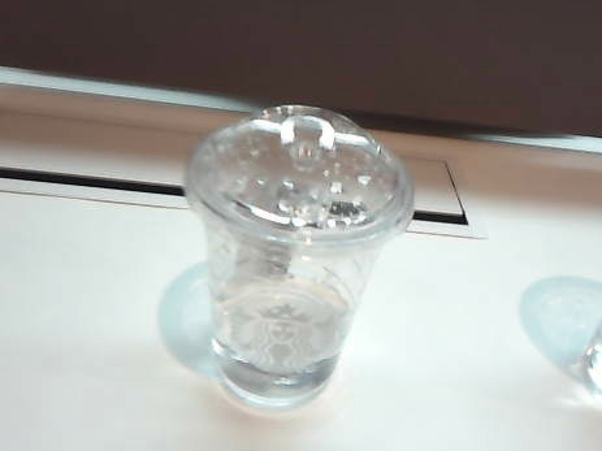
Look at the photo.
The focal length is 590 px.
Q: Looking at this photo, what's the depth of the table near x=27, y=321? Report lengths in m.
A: 0.322 meters
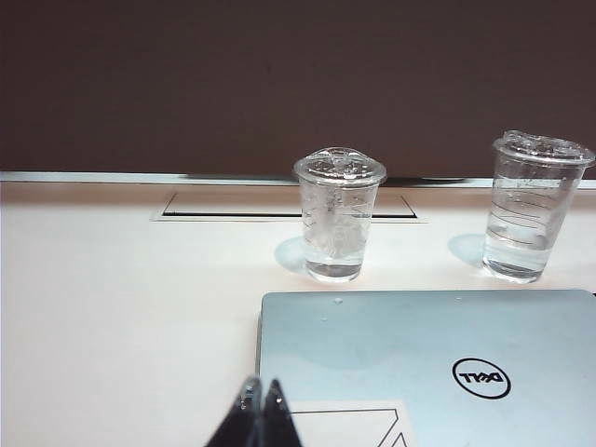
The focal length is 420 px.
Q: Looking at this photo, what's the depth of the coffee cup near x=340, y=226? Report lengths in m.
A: 0.425 meters
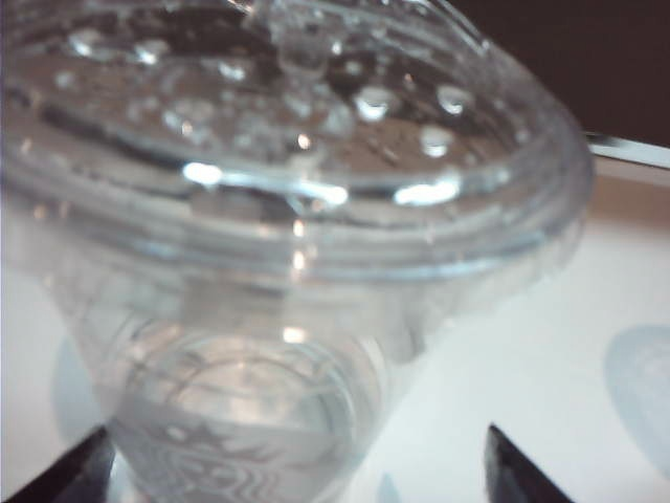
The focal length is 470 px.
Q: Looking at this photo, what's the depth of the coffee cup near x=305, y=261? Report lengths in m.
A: 0.225 meters
